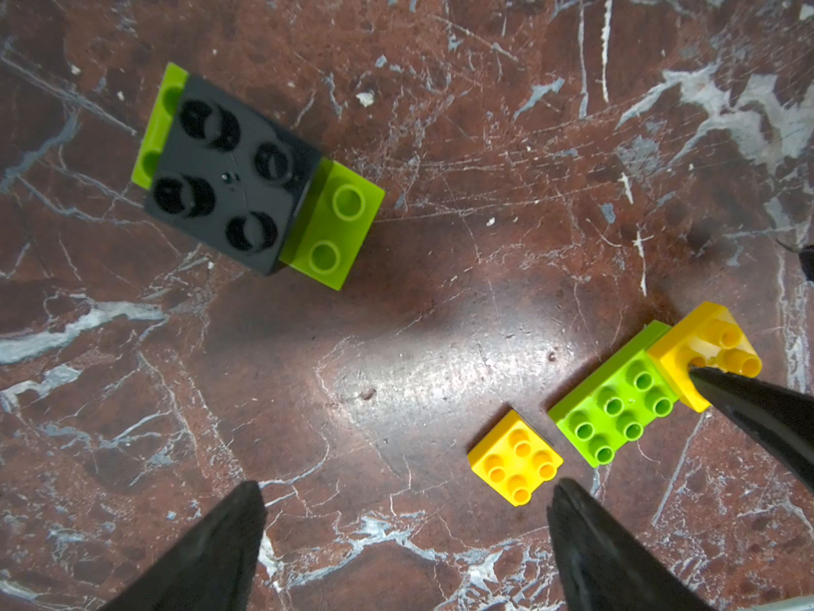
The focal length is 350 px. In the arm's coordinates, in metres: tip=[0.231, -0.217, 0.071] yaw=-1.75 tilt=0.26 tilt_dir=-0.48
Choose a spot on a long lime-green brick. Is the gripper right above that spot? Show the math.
Long lime-green brick: pixel (338, 227)
Where the gripper would land: (397, 391)
Gap right in the image ≈ -0.020 m
Gap up in the image ≈ 0.070 m
Image right, in the arm's axes = (cos(yaw), sin(yaw)) = (cos(-1.75), sin(-1.75)) = (-0.178, -0.984)
Image up, in the arm's axes = (-sin(yaw), cos(yaw)) = (0.984, -0.178)
Move = gap right × image right + gap up × image up = -0.020 × (-0.178, -0.984) + 0.070 × (0.984, -0.178) = (0.072, 0.007) m
Goal = tip + move = (0.231, -0.217) + (0.072, 0.007) = (0.303, -0.210) m
Distance to move = √(0.072² + 0.007²) = 0.072 m
Lined up (within 0.02 m)? 0.072 ≥ 0.02, so no
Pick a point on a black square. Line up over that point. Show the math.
Black square: pixel (232, 174)
Where the gripper would land: (397, 391)
Gap right in the image ≈ -0.040 m
Gap up in the image ≈ 0.080 m
Image right, in the arm's axes = (cos(yaw), sin(yaw)) = (cos(-1.75), sin(-1.75)) = (-0.178, -0.984)
Image up, in the arm's axes = (-sin(yaw), cos(yaw)) = (0.984, -0.178)
Move = gap right × image right + gap up × image up = -0.040 × (-0.178, -0.984) + 0.080 × (0.984, -0.178) = (0.086, 0.025) m
Goal = tip + move = (0.231, -0.217) + (0.086, 0.025) = (0.317, -0.192) m
Distance to move = √(0.086² + 0.025²) = 0.090 m
Lined up to begin with (within 0.02 m)? 0.090 ≥ 0.02, so no
